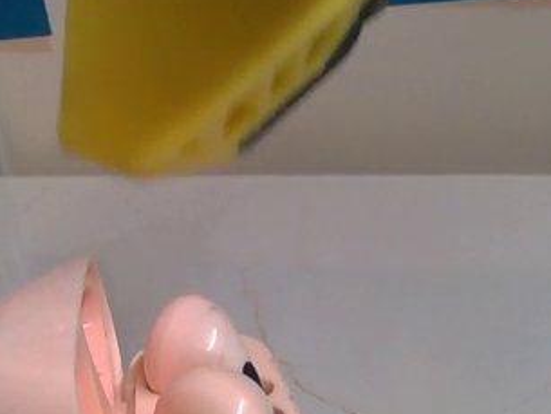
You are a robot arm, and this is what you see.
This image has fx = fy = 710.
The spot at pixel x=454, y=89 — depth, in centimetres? Close to 61.9 centimetres.
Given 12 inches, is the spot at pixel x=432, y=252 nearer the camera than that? Nope.
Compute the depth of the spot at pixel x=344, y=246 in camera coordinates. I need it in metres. I'd say 0.490 metres.
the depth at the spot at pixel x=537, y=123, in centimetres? The spot at pixel x=537, y=123 sits about 61.2 centimetres away.
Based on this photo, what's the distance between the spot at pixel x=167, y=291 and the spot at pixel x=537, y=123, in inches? That's roughly 13.8 inches.
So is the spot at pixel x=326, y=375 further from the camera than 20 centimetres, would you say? Yep.
